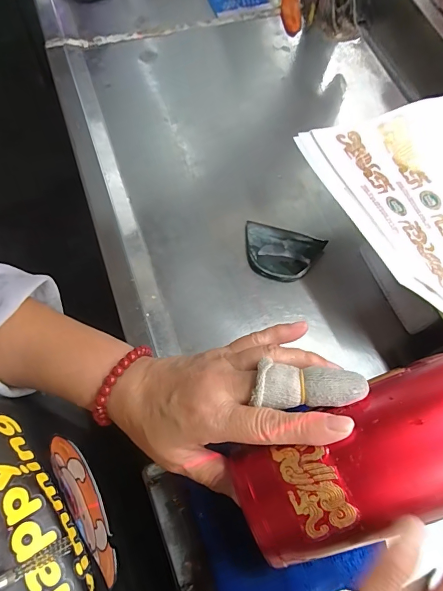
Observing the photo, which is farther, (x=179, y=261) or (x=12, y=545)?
(x=179, y=261)

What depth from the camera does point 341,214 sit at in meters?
0.443

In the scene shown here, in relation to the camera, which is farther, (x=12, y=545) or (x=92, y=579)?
(x=92, y=579)

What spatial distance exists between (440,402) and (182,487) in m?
0.189

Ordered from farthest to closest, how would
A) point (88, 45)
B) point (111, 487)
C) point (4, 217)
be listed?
point (4, 217)
point (88, 45)
point (111, 487)

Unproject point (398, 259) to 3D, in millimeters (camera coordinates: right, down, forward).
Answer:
(142, -26, 320)

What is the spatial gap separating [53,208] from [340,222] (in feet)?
2.791

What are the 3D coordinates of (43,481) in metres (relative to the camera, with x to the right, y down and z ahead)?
(-0.109, 0.114, 0.216)

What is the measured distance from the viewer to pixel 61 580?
179mm

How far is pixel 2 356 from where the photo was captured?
27.2cm

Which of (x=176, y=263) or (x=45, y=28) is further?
(x=45, y=28)

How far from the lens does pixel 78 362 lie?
262mm

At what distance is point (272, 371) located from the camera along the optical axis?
22.3cm

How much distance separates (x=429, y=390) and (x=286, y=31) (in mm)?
560

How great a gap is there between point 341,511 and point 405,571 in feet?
0.139

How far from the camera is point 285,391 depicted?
0.721ft

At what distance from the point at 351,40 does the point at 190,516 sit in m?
0.634

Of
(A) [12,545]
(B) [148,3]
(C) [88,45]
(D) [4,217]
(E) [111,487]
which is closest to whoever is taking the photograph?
(A) [12,545]

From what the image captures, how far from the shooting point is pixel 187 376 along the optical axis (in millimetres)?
242

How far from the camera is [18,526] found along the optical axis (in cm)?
18.2

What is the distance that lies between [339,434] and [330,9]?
0.605 m

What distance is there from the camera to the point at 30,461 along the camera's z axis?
0.218 meters

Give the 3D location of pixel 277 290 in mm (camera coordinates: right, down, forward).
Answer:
(55, -2, 388)
